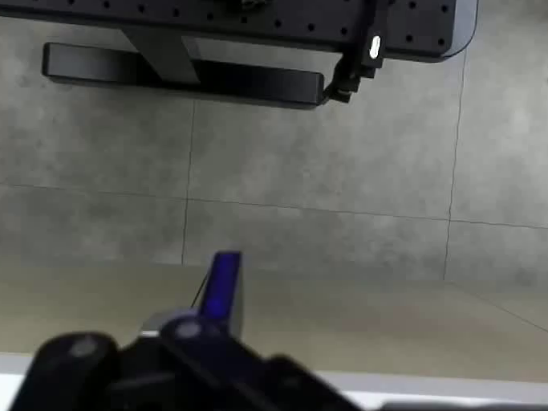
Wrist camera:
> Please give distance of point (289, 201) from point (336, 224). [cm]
12.9 cm
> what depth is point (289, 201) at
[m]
1.429 m
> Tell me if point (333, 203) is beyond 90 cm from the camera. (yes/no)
yes
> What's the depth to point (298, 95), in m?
1.288 m
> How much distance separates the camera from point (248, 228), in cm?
142.5 cm
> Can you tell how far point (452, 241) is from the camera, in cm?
145.0 cm
